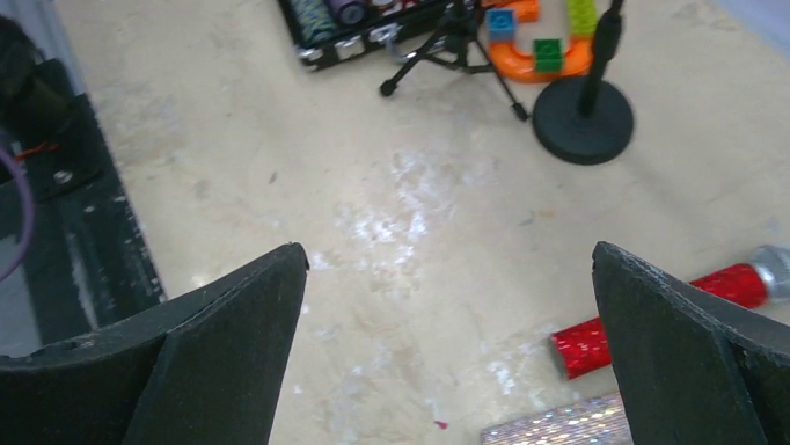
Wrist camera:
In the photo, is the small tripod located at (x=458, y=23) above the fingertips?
Yes
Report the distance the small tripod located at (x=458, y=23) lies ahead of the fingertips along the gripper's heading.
14.9 inches
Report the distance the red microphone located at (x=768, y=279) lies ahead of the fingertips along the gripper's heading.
5.9 inches
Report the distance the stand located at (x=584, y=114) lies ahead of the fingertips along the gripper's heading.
13.4 inches
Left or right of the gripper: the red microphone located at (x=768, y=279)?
Right
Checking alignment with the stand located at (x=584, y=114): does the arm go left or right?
Right
